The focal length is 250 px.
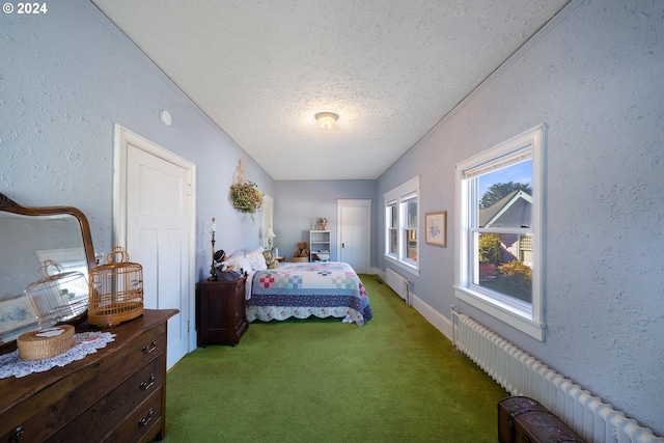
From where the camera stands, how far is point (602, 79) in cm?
129

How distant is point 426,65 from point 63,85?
235cm

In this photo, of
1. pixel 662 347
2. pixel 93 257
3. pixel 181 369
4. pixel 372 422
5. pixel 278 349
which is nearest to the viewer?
pixel 662 347

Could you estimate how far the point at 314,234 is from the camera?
22.2 feet

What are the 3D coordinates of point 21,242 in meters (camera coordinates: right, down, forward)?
(-1.38, 0.09, 1.10)

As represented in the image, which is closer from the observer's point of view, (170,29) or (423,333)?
(170,29)

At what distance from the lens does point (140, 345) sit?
1.30 meters

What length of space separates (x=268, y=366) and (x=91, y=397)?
1.48 m

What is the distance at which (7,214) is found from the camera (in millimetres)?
1065

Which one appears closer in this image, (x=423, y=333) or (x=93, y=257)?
(x=93, y=257)

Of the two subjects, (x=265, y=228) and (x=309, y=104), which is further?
(x=265, y=228)

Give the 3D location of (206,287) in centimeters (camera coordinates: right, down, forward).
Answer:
(-136, 72, 269)

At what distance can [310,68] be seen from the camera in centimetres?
200

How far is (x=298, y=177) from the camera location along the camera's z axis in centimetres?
650

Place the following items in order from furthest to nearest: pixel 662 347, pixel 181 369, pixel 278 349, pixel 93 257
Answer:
pixel 278 349
pixel 181 369
pixel 93 257
pixel 662 347

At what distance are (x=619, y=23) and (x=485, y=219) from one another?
155 cm

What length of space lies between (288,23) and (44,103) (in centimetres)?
139

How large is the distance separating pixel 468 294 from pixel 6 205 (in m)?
3.17

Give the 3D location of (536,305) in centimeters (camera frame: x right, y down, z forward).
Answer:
(136, 56, 164)

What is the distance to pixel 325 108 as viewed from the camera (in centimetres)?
267

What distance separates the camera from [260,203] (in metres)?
4.39

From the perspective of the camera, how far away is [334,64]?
6.40 ft

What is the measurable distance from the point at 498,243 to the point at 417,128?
1.78m
